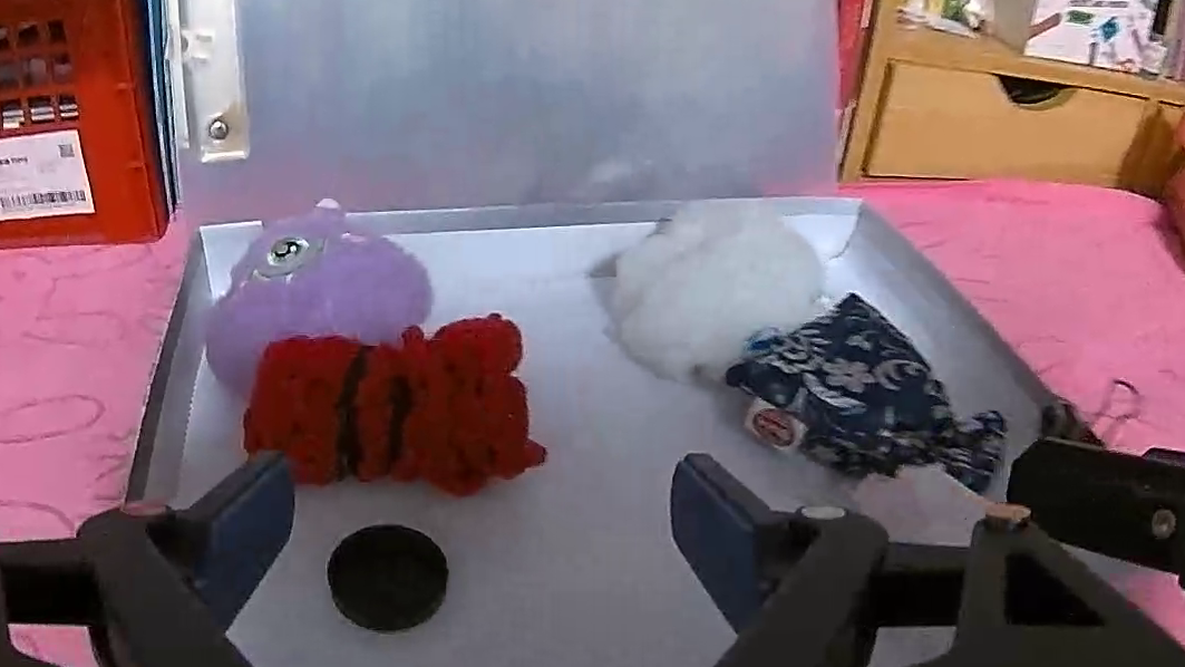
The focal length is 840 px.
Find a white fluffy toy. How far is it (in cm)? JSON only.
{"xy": [717, 276], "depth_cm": 30.2}
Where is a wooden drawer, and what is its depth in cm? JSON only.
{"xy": [940, 119], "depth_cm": 42.8}
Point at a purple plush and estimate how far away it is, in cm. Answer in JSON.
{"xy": [314, 276], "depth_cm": 27.8}
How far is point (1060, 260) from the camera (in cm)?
39.5
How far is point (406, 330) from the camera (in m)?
0.25
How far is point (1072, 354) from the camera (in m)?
0.33
